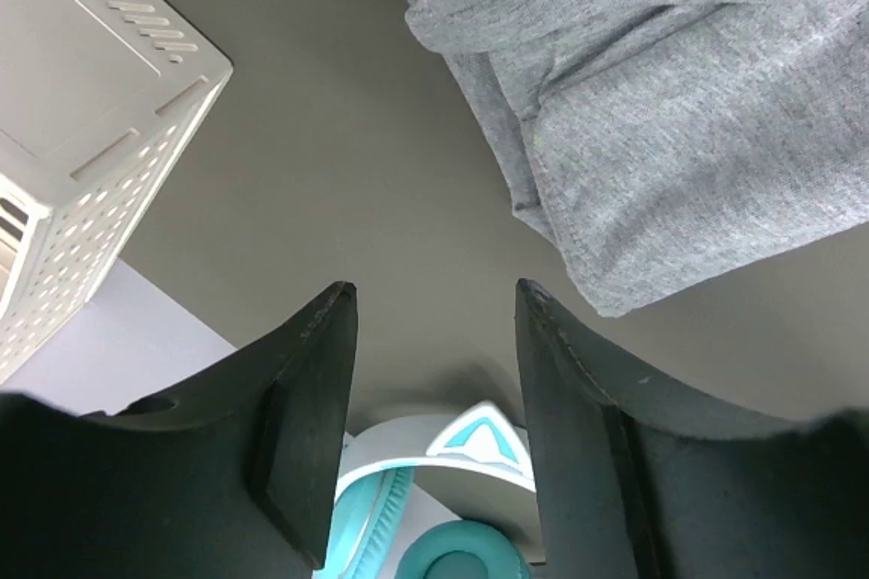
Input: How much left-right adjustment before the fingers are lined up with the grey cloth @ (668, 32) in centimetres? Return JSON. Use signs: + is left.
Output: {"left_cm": -5.8}
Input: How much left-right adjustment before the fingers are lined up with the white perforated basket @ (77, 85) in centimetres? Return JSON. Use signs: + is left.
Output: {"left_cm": 10.9}
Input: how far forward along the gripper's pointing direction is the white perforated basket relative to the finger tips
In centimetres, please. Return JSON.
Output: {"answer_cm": 6.3}
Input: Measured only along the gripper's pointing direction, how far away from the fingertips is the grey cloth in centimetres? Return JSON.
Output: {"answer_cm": 4.8}
